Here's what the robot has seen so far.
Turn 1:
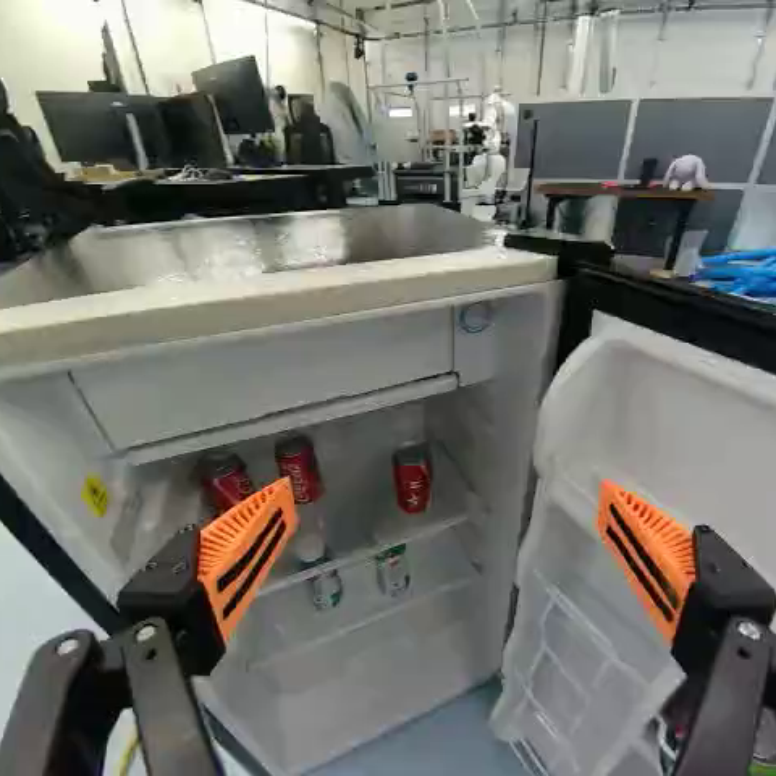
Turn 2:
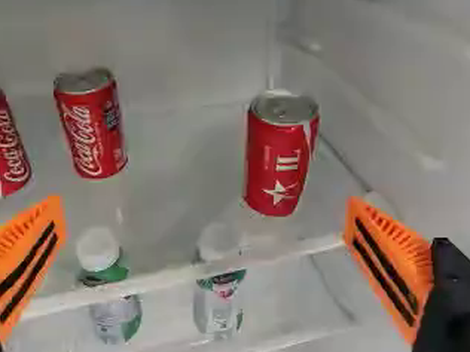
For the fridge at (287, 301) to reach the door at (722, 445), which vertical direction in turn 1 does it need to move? down
